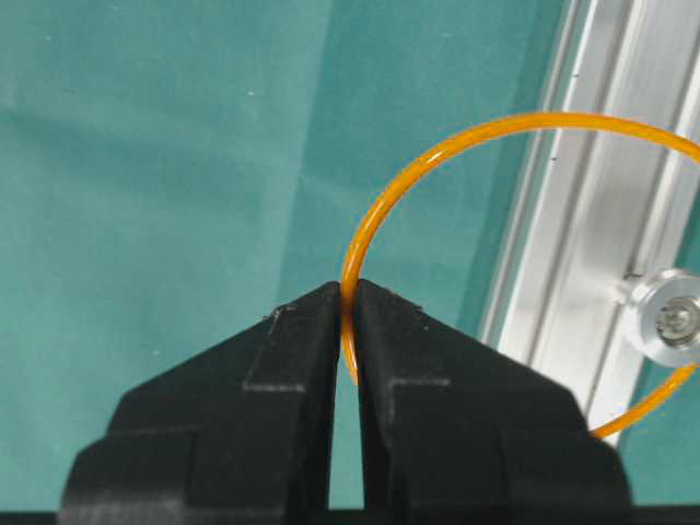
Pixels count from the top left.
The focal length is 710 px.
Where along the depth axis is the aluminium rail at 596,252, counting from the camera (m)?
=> 0.273 m
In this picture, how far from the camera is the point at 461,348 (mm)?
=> 103 mm
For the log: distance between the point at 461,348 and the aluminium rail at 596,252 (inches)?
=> 7.4 in
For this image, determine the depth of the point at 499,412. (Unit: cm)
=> 8.1 cm
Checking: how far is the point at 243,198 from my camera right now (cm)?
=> 28.5 cm
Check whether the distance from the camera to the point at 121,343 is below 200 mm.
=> no
